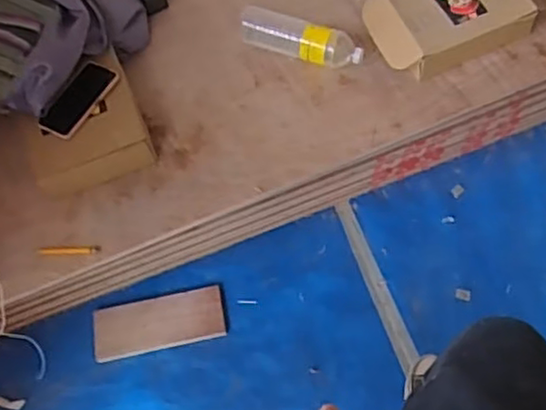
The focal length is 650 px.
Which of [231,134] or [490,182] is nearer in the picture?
[231,134]

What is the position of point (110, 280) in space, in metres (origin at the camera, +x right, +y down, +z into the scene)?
(-0.322, 0.151, 1.324)

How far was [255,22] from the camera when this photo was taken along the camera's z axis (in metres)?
1.295

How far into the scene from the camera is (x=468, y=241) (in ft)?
4.365

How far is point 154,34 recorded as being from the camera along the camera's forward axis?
4.428 feet

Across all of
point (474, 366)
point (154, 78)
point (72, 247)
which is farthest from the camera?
point (154, 78)

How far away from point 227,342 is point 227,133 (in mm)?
405

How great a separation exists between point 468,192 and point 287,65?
47.0cm

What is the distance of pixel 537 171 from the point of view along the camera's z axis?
1.360m

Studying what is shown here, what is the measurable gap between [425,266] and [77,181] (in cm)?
69.8

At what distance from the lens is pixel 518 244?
1302mm

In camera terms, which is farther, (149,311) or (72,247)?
(149,311)

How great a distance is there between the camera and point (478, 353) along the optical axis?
50.6 centimetres

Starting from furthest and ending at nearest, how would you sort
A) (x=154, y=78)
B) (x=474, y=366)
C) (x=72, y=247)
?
1. (x=154, y=78)
2. (x=72, y=247)
3. (x=474, y=366)

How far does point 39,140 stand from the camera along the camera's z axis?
3.849 ft

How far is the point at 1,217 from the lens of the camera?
3.867 feet

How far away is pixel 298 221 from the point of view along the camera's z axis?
1386 mm

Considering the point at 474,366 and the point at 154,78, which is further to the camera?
the point at 154,78

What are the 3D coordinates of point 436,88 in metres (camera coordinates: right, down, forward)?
(0.316, -0.226, 1.245)

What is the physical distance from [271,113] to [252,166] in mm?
116

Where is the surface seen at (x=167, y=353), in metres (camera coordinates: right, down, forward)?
(-0.205, 0.290, 1.290)

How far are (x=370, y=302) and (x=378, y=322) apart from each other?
43 mm

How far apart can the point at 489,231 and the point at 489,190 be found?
0.306 feet
